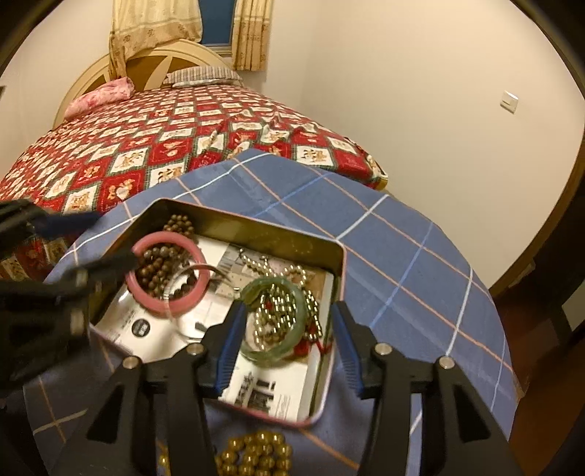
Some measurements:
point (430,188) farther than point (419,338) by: 0.913 m
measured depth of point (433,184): 1.065 m
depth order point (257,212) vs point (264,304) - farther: Point (257,212)
